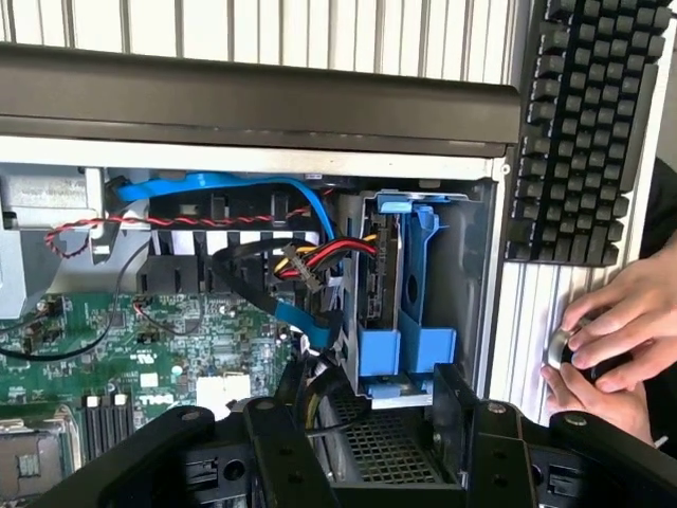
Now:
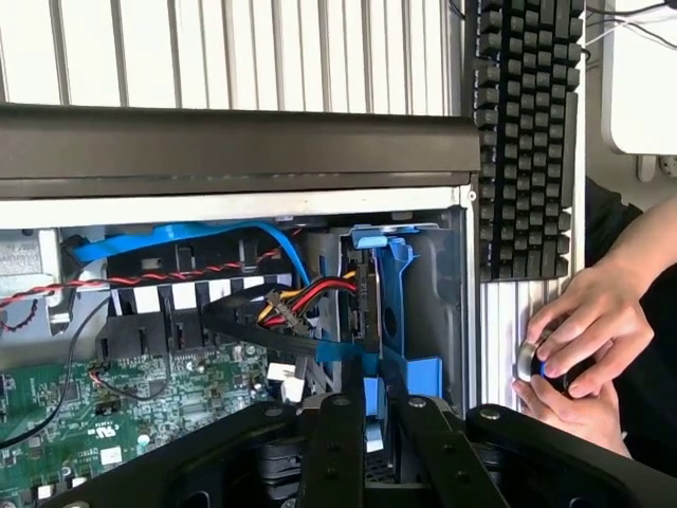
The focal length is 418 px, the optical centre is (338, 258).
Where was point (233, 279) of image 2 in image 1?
[263, 232]
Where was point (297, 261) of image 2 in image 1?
[325, 221]
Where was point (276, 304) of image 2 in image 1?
[292, 257]
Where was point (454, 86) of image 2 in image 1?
[516, 51]
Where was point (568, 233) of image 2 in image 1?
[623, 220]
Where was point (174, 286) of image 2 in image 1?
[207, 232]
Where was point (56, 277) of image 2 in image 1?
[99, 213]
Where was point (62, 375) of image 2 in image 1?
[111, 303]
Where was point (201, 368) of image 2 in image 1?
[232, 313]
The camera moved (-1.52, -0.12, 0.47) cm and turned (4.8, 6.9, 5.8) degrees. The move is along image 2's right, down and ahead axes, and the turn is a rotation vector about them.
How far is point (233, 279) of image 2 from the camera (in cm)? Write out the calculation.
In image 1: (263, 232)
Lens distortion: small
Corrected for the turn = (263, 232) rotated by (-4.8, -6.9, -5.8) degrees = (209, 277)
Parallax in x = 209 - 233 = -24 px
Pixels from centre = 209 - 338 = -129 px
Depth = (focal length * move right - pixels from centre * move ahead) / parallax = (418 * (-1.52) - (-129) * 0.47) / (-24) = (-635.36 - (-60.63)) / (-24) = -574.73 / (-24) = 23.9 cm
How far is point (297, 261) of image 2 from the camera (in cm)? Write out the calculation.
In image 1: (325, 221)
Lens distortion: small
Corrected for the turn = (325, 221) rotated by (-4.8, -6.9, -5.8) degrees = (272, 260)
Parallax in x = 272 - 297 = -25 px
Pixels from centre = 272 - 338 = -66 px
Depth = (focal length * move right - pixels from centre * move ahead) / parallax = (418 * (-1.52) - (-66) * 0.47) / (-25) = (-635.36 - (-31.02)) / (-25) = -604.34 / (-25) = 24.2 cm
